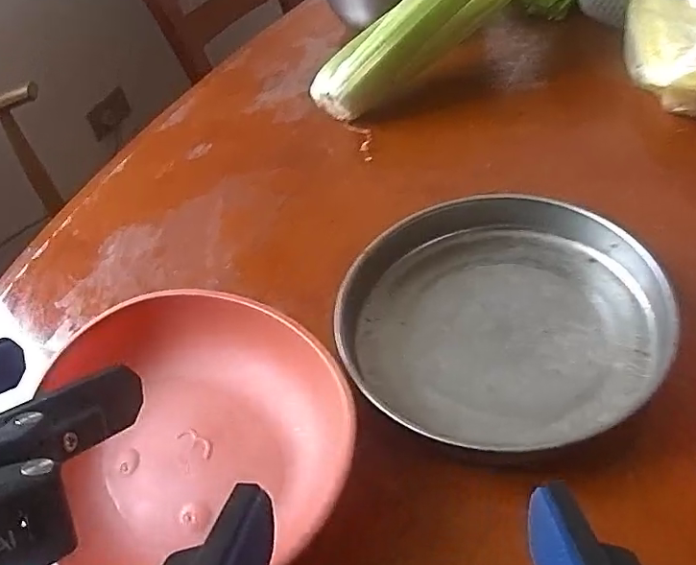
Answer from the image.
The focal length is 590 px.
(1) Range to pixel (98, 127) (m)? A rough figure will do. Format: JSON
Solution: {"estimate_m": 1.17}
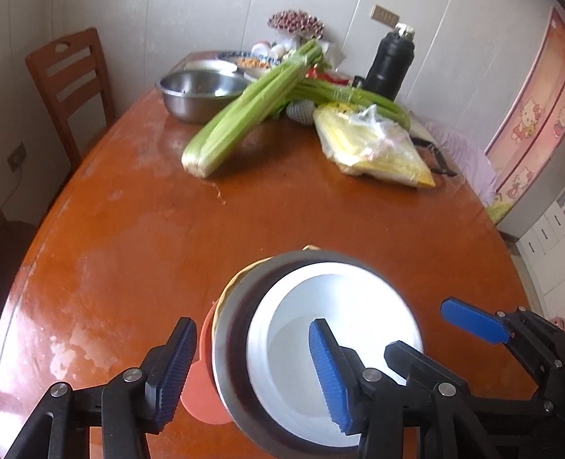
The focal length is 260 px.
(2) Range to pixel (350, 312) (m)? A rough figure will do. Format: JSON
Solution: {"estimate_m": 0.17}
